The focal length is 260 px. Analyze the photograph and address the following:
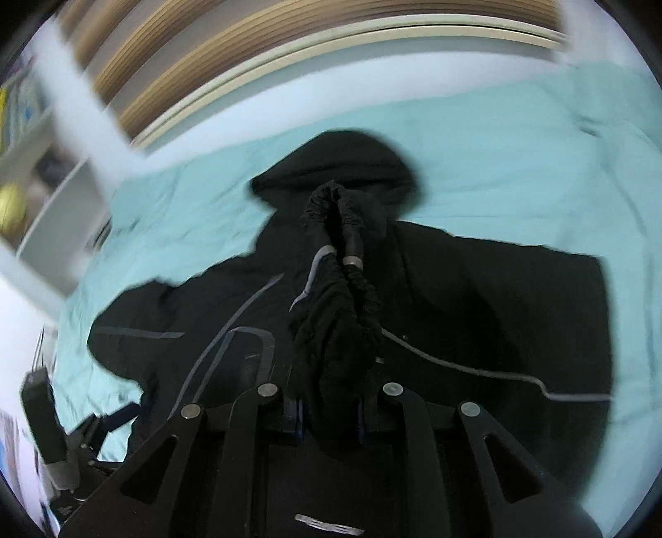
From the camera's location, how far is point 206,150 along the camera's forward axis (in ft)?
2.465

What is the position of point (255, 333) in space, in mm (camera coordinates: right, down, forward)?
(-102, 84, 342)

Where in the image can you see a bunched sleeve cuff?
[339, 290]

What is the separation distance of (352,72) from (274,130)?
0.295 meters

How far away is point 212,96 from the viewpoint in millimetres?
553

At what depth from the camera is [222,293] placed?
0.401m

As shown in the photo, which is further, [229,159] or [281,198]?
[229,159]

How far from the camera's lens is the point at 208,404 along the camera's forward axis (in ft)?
0.961

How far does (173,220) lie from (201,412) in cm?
73.1

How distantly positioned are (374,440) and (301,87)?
0.747 meters

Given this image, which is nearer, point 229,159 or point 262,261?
point 262,261

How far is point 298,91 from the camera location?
569 mm

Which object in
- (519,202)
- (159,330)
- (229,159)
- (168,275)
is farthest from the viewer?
(229,159)

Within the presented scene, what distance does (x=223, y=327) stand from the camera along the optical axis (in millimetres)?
361

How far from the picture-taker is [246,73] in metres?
0.499

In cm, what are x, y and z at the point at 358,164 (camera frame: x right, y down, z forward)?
(4.8, -17.2, 38.0)

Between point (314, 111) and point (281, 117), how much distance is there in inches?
3.96

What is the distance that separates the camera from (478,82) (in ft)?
1.476
